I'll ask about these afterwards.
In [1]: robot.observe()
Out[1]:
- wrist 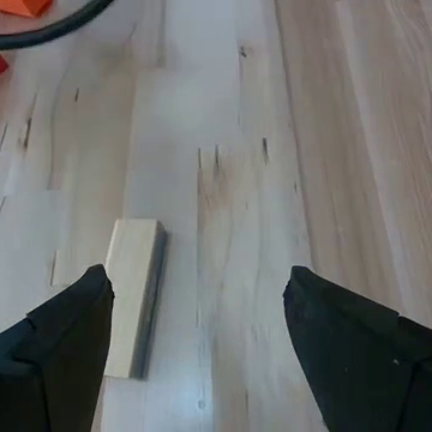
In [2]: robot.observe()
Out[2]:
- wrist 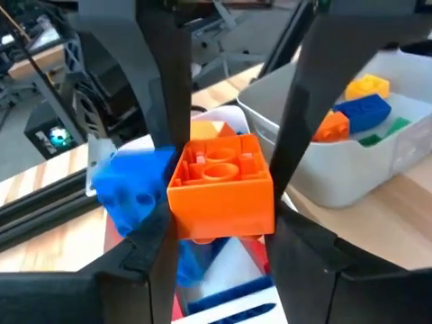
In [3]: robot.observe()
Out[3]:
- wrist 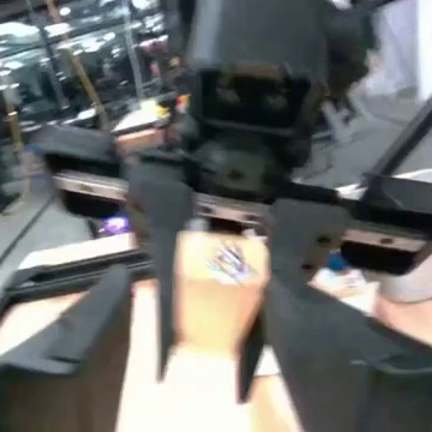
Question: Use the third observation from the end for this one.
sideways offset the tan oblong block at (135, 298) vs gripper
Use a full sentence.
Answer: The sideways correction needed to align the end effector with the tan oblong block at (135, 298) is 2.2 cm to the left.

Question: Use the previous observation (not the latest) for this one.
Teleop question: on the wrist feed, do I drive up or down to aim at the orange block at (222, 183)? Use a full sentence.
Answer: To line up on the orange block at (222, 183), the camera view shows the gripper should go up.

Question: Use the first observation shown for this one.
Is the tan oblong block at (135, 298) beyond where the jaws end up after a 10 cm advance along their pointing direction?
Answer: No.

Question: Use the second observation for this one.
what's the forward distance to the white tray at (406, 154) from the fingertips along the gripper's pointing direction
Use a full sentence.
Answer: In the gripper's forward direction, the gap from the tips to the white tray at (406, 154) measures 13.8 cm.

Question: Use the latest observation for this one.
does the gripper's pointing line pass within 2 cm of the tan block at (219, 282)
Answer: Yes.

